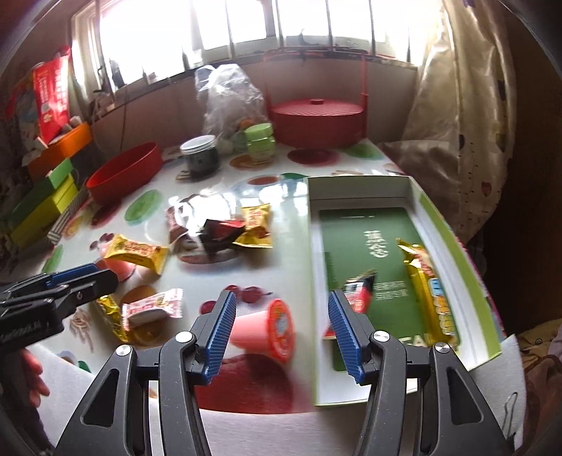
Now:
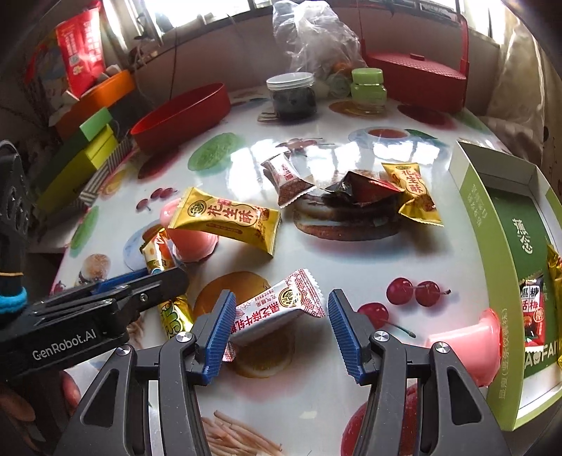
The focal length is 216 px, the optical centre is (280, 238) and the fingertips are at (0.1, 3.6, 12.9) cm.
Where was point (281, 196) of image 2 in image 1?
[171, 238]
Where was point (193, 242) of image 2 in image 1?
[120, 268]
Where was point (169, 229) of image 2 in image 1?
[104, 259]
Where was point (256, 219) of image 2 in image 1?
[150, 252]
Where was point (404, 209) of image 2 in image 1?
[239, 239]
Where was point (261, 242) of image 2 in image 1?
[153, 267]
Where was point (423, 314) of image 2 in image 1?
[245, 308]
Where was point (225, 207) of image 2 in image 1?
[133, 245]
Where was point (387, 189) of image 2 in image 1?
[231, 227]
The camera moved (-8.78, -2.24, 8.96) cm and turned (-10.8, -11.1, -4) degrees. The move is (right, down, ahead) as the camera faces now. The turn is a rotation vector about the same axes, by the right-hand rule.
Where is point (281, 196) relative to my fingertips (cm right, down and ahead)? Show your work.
In image 1: (171, 238)
Lens distortion: too large to triangulate
Depth by eye ≈ 17.6 cm
Right of the camera = (x − centre x) × depth / focal length = (281 − 280) × 17.6 / 216 = 0.1 cm
Down from the camera = (y − centre y) × depth / focal length = (196 − 238) × 17.6 / 216 = -3.4 cm
From the fingertips = (right, down, depth) − fingertips = (0.1, -3.4, 17.6) − (0.1, 3.6, 12.9) = (0.0, -7.0, 4.7) cm
Between the fingers? no
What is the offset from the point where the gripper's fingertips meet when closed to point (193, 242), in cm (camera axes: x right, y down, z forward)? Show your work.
In image 1: (120, 268)
Lens distortion: too large to triangulate
Depth by eye ≈ 16.1 cm
Right of the camera ≈ -6.9 cm
Down from the camera ≈ 0.3 cm
From the fingertips = (right, down, depth) − fingertips = (-6.9, 0.3, 16.1) − (0.1, 3.6, 12.9) = (-7.0, -3.3, 3.2) cm
Between the fingers? no
